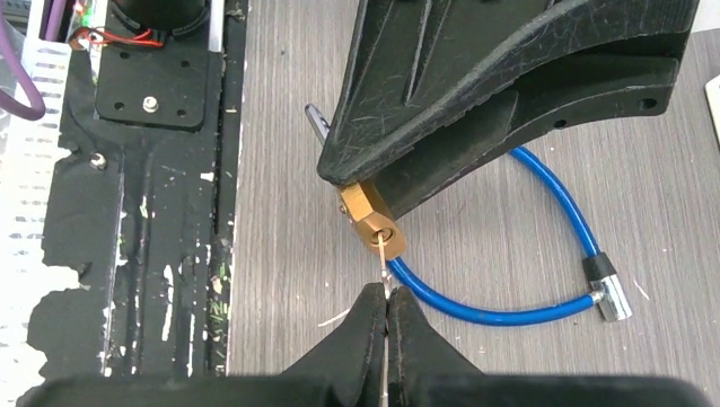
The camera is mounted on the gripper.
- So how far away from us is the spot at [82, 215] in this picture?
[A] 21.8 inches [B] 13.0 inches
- [B]
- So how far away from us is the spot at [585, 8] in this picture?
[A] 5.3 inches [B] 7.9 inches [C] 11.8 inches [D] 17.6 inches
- [A]
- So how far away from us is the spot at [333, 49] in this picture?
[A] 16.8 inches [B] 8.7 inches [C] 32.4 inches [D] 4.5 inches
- [A]
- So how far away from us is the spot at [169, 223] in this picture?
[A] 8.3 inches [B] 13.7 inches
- [B]
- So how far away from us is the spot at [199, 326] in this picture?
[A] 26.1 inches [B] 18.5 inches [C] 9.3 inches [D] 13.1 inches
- [D]
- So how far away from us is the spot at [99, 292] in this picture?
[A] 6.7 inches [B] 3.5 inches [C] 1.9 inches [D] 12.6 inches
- [D]
